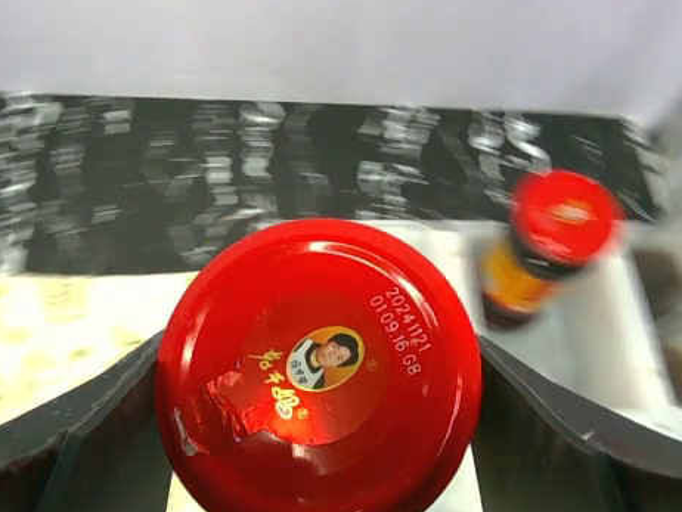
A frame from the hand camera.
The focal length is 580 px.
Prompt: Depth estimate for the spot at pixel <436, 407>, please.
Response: Around 108 millimeters.

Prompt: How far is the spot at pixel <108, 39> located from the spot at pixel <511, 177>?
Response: Around 380 millimeters.

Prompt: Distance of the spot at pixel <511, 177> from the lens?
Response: Around 550 millimeters.

